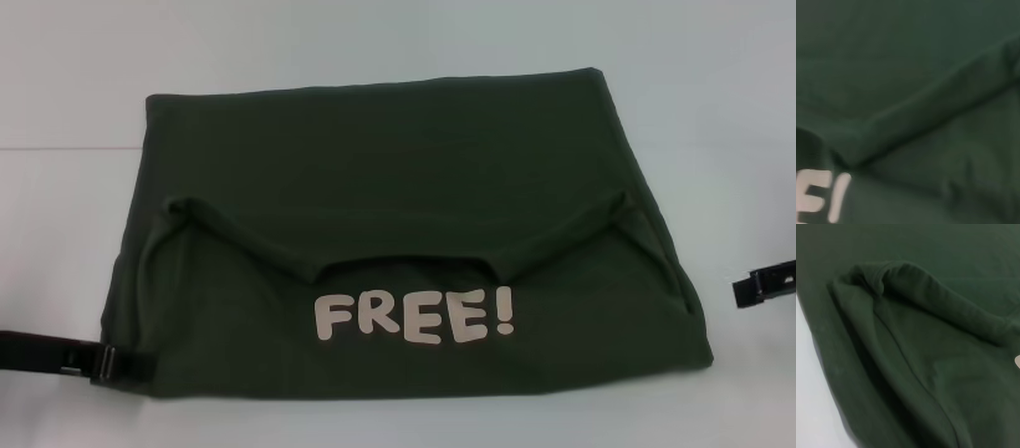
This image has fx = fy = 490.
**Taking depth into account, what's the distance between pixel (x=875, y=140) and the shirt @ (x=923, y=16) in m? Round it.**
0.11

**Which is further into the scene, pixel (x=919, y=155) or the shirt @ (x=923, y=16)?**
shirt @ (x=923, y=16)

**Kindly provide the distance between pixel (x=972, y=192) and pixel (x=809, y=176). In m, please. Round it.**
0.14

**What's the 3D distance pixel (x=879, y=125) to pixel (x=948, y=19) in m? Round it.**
0.10

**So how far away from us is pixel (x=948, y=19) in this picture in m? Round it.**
0.39

